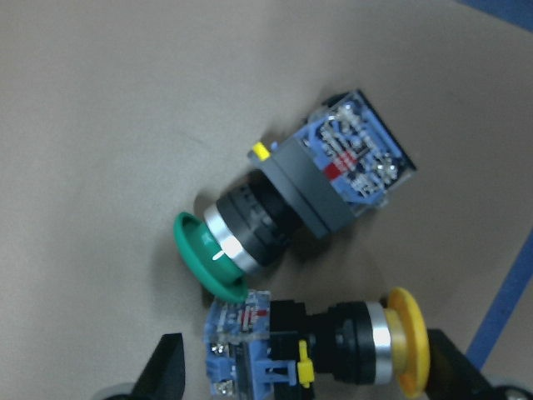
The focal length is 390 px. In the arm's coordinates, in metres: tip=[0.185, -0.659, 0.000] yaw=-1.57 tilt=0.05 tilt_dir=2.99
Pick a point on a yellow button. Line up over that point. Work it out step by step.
Yellow button: at (325, 350)
Going straight down, the gripper lands at: (298, 340)
Gap right in the image ≈ 0.008 m
Gap up in the image ≈ 0.011 m, after correcting for the viewing angle (in raw pixels, the point is below the landing spot)
Image right, in the arm's axes = (cos(yaw), sin(yaw)) = (cos(-1.57), sin(-1.57)) = (0.001, -1.000)
Image up, in the arm's axes = (-sin(yaw), cos(yaw)) = (1.000, 0.001)
Move = gap right · image right + gap up · image up = 0.008 · (0.001, -1.000) + 0.011 · (1.000, 0.001) = (0.011, -0.008) m
Target = tip + move = (0.185, -0.659) + (0.011, -0.008) = (0.196, -0.667) m
Length of the move = √(0.011² + (-0.008)²) = 0.014 m
Lined up already (within 0.02 m)? 0.014 < 0.02, so yes
